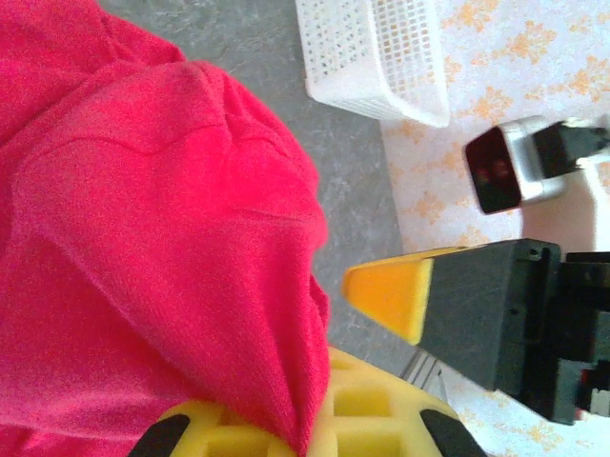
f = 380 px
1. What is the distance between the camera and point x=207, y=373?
0.070 metres.
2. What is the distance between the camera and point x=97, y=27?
0.204 metres.
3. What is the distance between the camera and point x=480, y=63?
0.565 metres.
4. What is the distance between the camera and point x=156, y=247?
0.088 metres.
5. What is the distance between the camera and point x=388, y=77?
0.574 metres.
